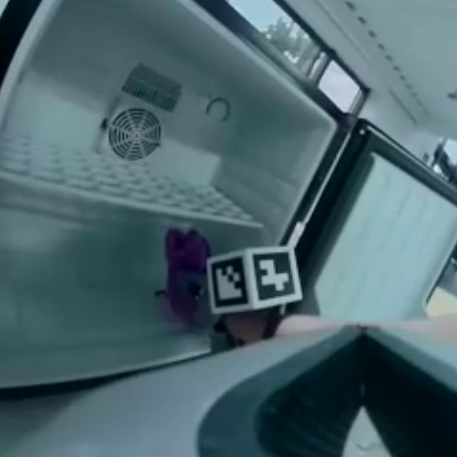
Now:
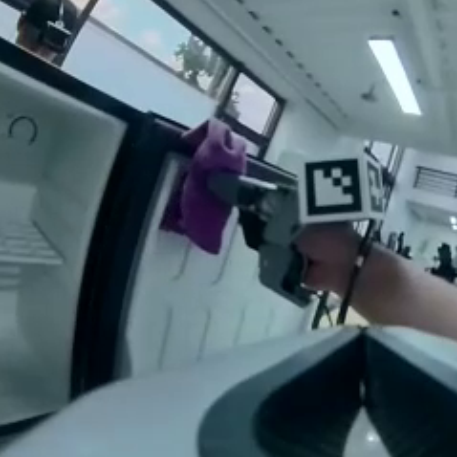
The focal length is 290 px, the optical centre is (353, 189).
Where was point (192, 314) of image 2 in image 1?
[354, 272]
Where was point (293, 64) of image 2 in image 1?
[382, 55]
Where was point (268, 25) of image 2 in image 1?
[364, 17]
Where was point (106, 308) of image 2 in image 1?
[306, 260]
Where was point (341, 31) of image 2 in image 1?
[437, 31]
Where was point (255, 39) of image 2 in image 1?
[349, 28]
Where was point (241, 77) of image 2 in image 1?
[332, 63]
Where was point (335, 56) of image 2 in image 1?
[426, 53]
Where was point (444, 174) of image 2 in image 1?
out of view
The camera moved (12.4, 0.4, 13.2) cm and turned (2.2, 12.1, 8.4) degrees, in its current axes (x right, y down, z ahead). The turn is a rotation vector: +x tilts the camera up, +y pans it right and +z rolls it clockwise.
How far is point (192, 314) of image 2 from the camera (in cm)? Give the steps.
Match in image 1: (354, 272)
Lens distortion: too large to triangulate
Depth by eye ≈ 31.5 cm
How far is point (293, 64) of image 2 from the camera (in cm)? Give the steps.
Match in image 1: (382, 55)
Lens distortion: too large to triangulate
Depth by eye ≈ 326.3 cm
